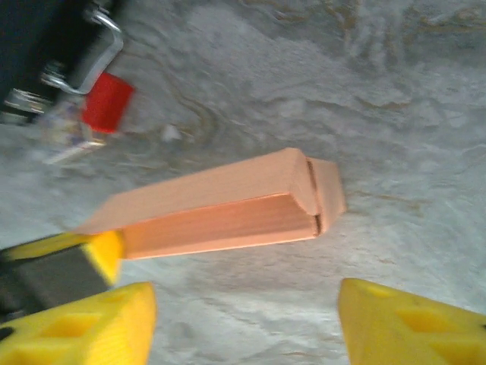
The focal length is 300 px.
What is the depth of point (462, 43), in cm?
21.3
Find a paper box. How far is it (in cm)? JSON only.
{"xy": [301, 198], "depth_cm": 13.9}
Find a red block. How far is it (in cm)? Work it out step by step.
Pixel: (108, 98)
Edges: (94, 130), (117, 77)
Apparent span = sqrt((117 - 94)**2 + (130 - 77)**2) = 58 px
True span ~ 6.3 cm
Depth = focal length * true span / apparent span = 300 * 6.3 / 58 = 32.6 cm
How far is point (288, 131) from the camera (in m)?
0.267
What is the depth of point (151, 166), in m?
0.331
